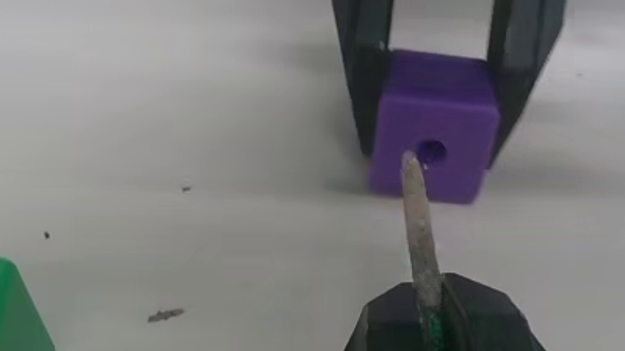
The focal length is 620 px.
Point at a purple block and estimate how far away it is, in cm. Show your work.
Pixel: (439, 112)
Opposite edges: (378, 119), (494, 135)
Size in pixels = √((494 − 378)² + (135 − 119)²) = 117 px
Actual size ≈ 2.9 cm
Distance from the camera = focal length × actual size ÷ size in pixels = 620 × 2.9 ÷ 117 = 15.4 cm
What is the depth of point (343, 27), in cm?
15.5
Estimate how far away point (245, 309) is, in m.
0.136
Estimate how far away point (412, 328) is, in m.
0.078
